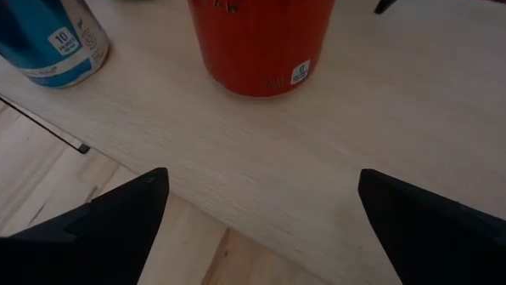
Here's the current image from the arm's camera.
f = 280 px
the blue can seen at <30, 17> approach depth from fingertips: 3.8 cm
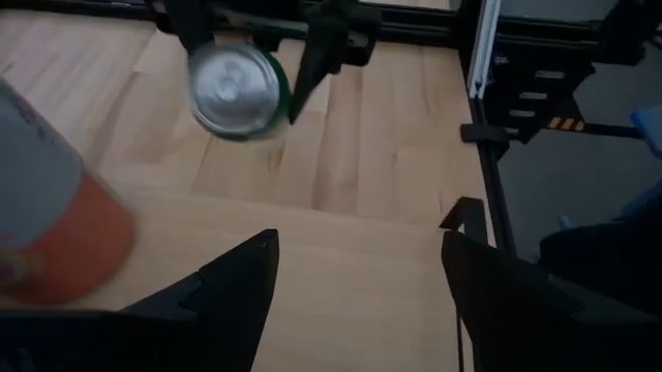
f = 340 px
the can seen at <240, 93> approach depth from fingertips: 11.6 cm
